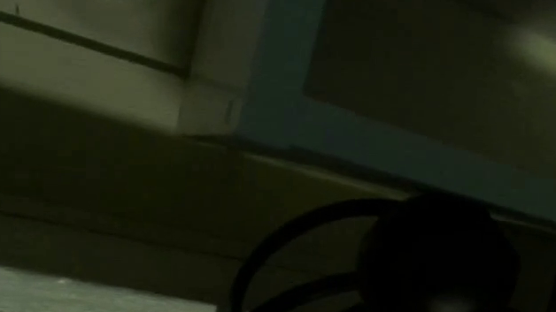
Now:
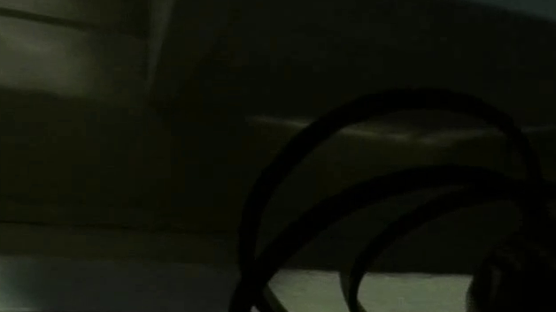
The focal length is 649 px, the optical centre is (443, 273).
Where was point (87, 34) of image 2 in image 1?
[135, 67]
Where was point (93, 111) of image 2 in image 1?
[127, 133]
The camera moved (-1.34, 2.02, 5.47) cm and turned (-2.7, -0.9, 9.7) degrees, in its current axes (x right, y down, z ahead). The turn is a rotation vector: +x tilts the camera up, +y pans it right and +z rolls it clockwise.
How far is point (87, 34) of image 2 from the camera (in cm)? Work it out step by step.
In image 1: (135, 67)
Lens distortion: small
Without the rotation = (135, 67) rotated by (2.7, 0.9, -9.7) degrees = (110, 89)
Shift in y = 89 - 34 = 55 px
Pixels from centre = 89 - 273 = -184 px
Depth = (focal length * move down - pixels from centre * move ahead) / shift = (649 * 2.02 - (-184) * 5.47) / 55 = (1310.98 - (-1006.48)) / 55 = 2317.46 / 55 = 42.1 cm
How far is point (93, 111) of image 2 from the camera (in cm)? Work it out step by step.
In image 1: (127, 133)
Lens distortion: small
Without the rotation = (127, 133) rotated by (2.7, 0.9, -9.7) degrees = (115, 157)
Shift in y = 157 - 111 = 46 px
Pixels from centre = 157 - 273 = -116 px
Depth = (focal length * move down - pixels from centre * move ahead) / shift = (649 * 2.02 - (-116) * 5.47) / 46 = (1310.98 - (-634.52)) / 46 = 1945.5 / 46 = 42.3 cm
